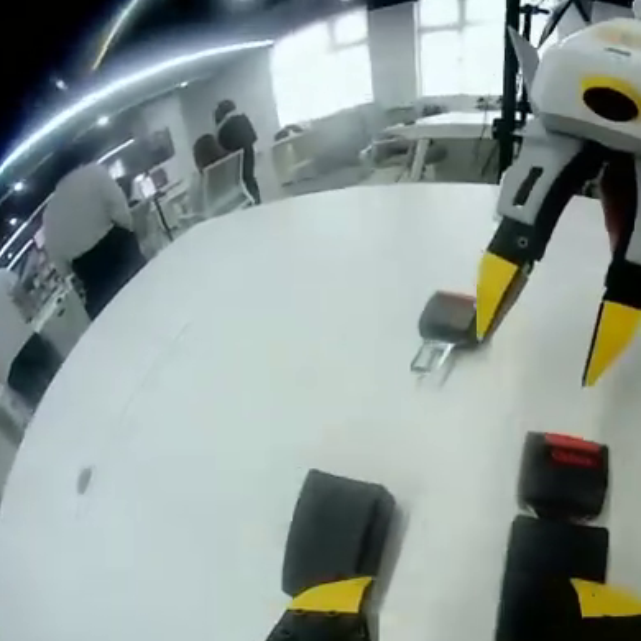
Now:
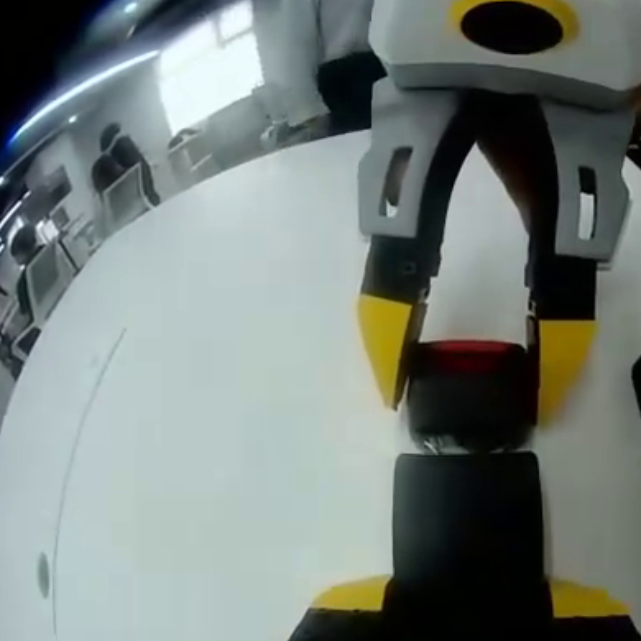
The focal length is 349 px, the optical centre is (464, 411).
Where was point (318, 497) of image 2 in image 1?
[297, 468]
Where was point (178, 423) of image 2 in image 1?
[227, 398]
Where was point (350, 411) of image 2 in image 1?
[336, 421]
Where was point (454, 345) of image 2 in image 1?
moved
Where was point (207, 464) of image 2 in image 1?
[238, 430]
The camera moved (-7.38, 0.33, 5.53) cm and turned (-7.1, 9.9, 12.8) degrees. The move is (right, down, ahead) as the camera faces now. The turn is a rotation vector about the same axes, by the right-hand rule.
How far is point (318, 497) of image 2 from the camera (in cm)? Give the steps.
In image 1: (297, 468)
Lens distortion: too large to triangulate
Estimated depth ≈ 14.1 cm
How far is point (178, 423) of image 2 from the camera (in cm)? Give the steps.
In image 1: (227, 398)
Lens distortion: too large to triangulate
Estimated depth ≈ 15.7 cm
